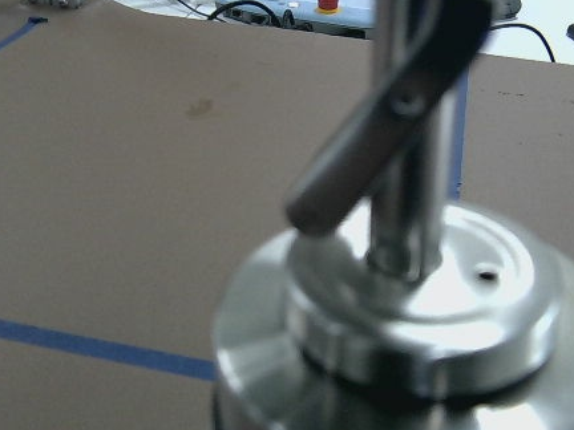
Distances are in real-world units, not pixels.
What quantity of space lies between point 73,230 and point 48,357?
0.299ft

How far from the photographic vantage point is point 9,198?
14.88 inches

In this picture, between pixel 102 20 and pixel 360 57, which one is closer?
pixel 360 57

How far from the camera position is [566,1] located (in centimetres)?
100.1

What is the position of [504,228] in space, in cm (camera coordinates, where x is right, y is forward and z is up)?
(5.2, 14.4, -0.3)

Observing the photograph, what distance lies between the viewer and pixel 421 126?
112mm

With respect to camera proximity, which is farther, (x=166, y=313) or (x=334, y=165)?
(x=166, y=313)

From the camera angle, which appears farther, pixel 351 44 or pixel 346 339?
pixel 351 44

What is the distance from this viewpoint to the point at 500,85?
1.682 ft

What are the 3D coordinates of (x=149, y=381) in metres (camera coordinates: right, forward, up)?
(-0.060, 0.273, -0.073)

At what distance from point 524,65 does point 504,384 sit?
1.620ft

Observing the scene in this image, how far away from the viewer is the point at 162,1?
36.97 inches

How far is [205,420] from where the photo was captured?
0.258 meters

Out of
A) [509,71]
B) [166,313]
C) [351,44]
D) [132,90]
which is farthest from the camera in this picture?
[351,44]

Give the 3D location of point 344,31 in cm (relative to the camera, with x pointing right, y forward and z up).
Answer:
(7.9, 83.1, 25.1)

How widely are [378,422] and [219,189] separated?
28.3 cm

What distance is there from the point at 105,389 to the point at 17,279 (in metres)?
0.090

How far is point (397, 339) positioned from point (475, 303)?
19 mm

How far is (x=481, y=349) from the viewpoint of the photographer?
0.113 metres

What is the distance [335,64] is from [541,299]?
1.452 ft

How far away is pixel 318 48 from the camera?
0.566 metres

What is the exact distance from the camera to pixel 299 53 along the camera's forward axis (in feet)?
1.826

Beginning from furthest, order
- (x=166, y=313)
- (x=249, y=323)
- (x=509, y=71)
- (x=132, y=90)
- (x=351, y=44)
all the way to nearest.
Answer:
(x=351, y=44) → (x=509, y=71) → (x=132, y=90) → (x=166, y=313) → (x=249, y=323)
